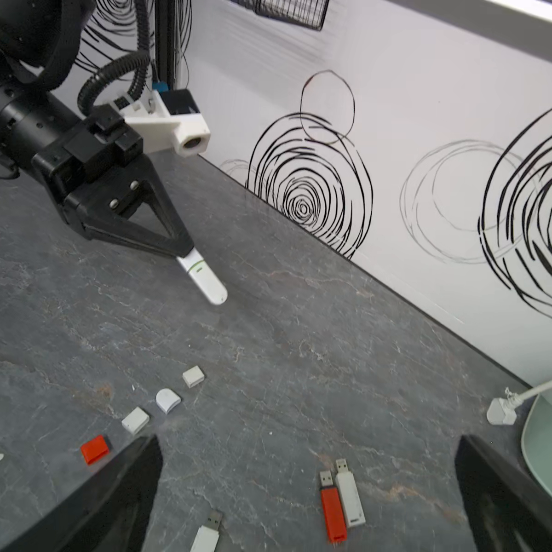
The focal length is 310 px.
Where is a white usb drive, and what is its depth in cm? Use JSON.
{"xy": [206, 282], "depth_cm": 27.1}
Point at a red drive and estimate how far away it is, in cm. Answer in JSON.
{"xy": [332, 514], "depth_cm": 28.6}
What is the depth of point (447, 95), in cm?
47.5
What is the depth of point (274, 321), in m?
0.444
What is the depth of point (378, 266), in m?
0.632
